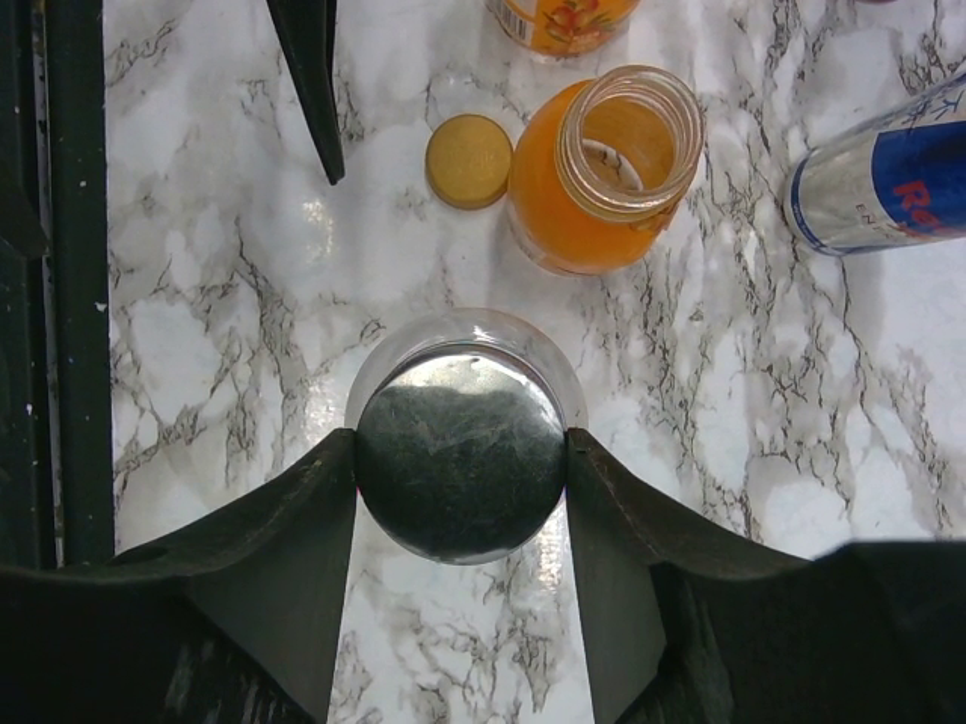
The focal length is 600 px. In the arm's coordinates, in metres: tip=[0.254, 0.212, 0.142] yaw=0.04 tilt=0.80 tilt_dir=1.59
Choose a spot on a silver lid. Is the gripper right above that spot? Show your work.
Silver lid: at (461, 490)
Where the gripper would land: (462, 443)
Offset right in the picture: about 0.000 m
Offset up in the picture: about -0.009 m
Picture right, in the arm's axes = (cos(yaw), sin(yaw)) = (cos(0.04), sin(0.04)) = (0.999, 0.040)
Picture up, in the arm's axes = (-sin(yaw), cos(yaw)) = (-0.040, 0.999)
Move = offset right * picture right + offset up * picture up = 0.000 * (0.999, 0.040) + (-0.009) * (-0.040, 0.999) = (0.000, -0.009) m
New position = tip + move = (0.254, 0.212) + (0.000, -0.009) = (0.254, 0.203) m
Distance to move = sqrt(0.000^2 + (-0.009)^2) = 0.009 m
Lined up (within 0.02 m)? 0.009 < 0.02, so yes
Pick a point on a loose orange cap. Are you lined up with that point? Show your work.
Loose orange cap: at (470, 160)
Where the gripper would land: (462, 443)
Offset right in the picture: about 0.002 m
Offset up in the picture: about 0.102 m
Picture right, in the arm's axes = (cos(yaw), sin(yaw)) = (cos(0.04), sin(0.04)) = (0.999, 0.040)
Picture up, in the arm's axes = (-sin(yaw), cos(yaw)) = (-0.040, 0.999)
Move = offset right * picture right + offset up * picture up = 0.002 * (0.999, 0.040) + 0.102 * (-0.040, 0.999) = (-0.002, 0.102) m
New position = tip + move = (0.254, 0.212) + (-0.002, 0.102) = (0.252, 0.314) m
Distance to move = sqrt((-0.002)^2 + 0.102^2) = 0.102 m
Lined up (within 0.02 m)? 0.102 >= 0.02, so no
